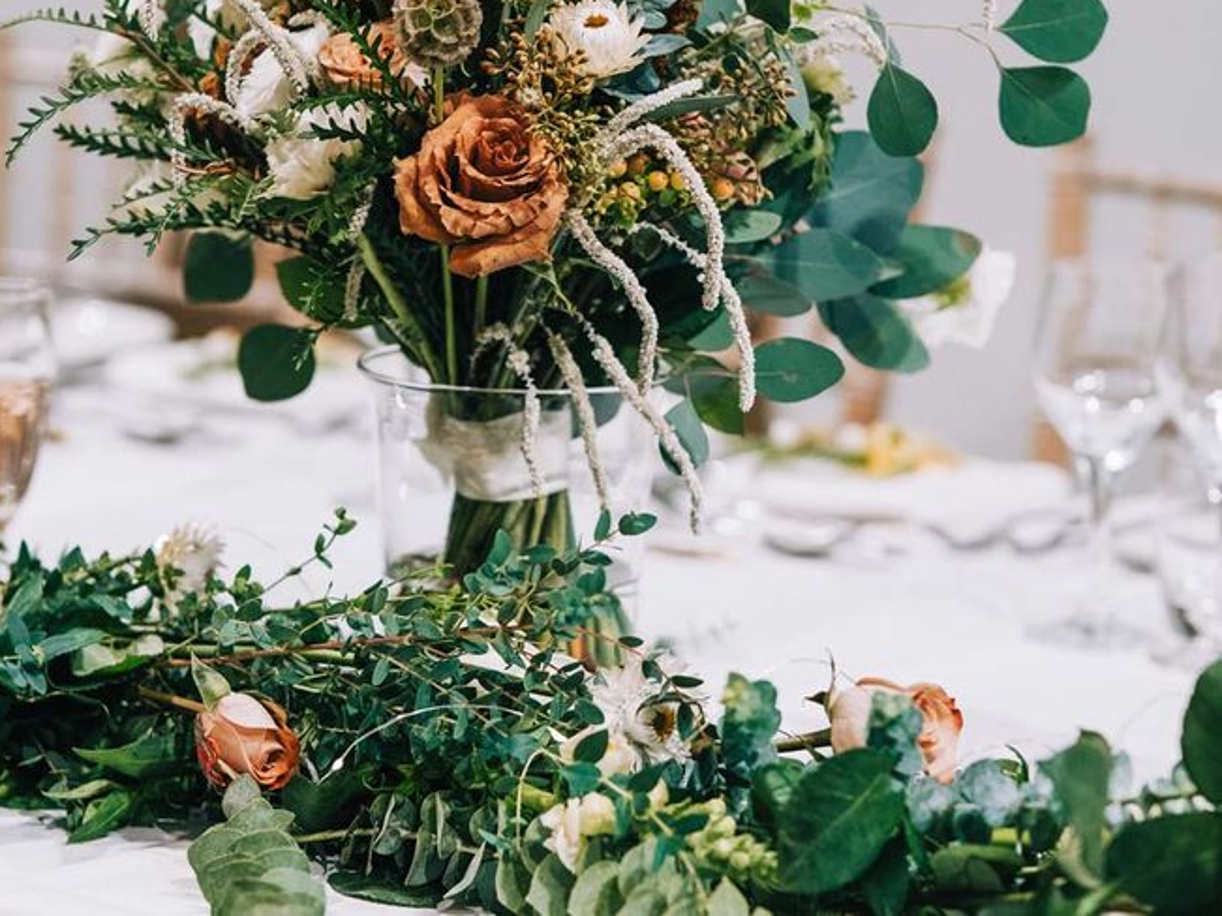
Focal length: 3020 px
the wine glass at column 1100, row 406 vs the glass vase at column 492, row 472, which is further away Answer: wine glass
How far would I have to move to get from the orange rose at column 483, row 188 to the wine glass at column 1100, row 406 in a straight line? Use m. Digits only. Answer: 0.50
how long is the wine glass at column 1100, row 406 actually, not in the image
Use m. Digits only. Answer: 0.19
From the camera, how far is the flower bouquet? Use m. Digits only. Answer: 1.19
